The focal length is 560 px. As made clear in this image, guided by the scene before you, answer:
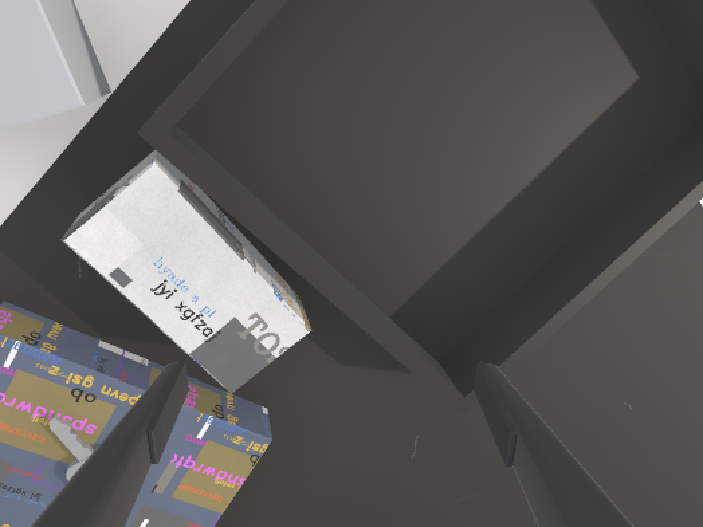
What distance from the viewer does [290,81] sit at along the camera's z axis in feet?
0.650

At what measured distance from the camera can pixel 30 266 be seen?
202 millimetres

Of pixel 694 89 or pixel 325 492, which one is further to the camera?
pixel 325 492

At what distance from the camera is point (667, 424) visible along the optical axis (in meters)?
0.313

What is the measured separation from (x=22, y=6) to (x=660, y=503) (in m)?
0.389

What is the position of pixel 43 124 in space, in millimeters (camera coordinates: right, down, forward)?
(-106, -48, 186)

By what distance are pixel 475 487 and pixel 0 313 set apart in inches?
9.40

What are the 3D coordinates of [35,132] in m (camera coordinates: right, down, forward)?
(-0.109, -0.045, 0.187)

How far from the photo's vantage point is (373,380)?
257 millimetres

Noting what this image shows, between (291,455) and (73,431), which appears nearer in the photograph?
(73,431)

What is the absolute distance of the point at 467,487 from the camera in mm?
295

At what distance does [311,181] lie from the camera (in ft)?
0.699

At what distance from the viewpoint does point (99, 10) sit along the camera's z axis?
17.9 cm

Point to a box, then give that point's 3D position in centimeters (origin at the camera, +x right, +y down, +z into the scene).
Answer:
(189,271), at (-5.4, 0.3, 18.4)

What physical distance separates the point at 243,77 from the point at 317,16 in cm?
3.3

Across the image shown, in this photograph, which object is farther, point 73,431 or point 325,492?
point 325,492

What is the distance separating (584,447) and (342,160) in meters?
0.208

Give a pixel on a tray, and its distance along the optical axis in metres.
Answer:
(467, 132), 0.221 metres

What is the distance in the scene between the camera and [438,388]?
0.748ft
